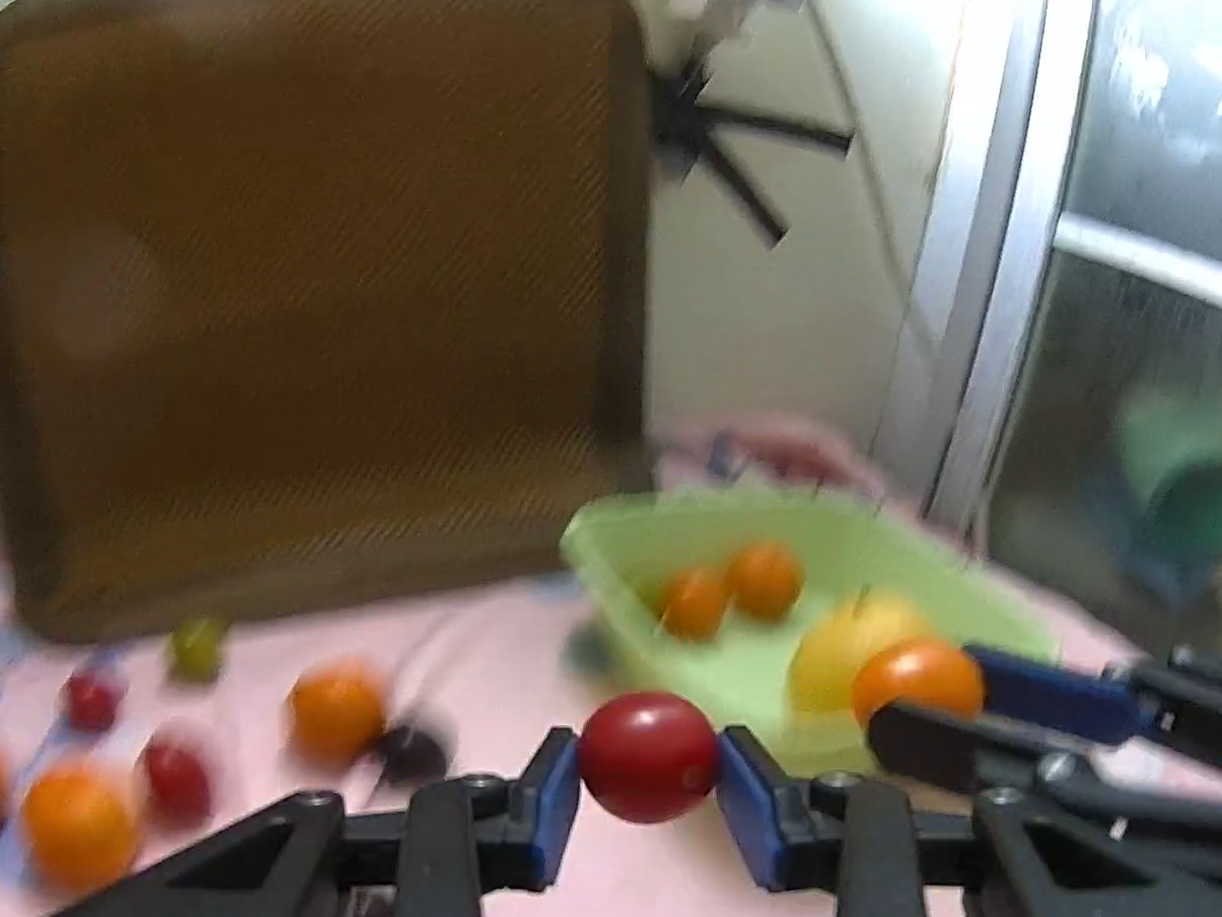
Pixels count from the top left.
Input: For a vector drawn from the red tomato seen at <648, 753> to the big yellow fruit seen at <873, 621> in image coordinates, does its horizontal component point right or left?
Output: right
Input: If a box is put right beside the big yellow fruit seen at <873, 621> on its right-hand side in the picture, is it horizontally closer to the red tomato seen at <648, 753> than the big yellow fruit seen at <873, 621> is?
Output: no
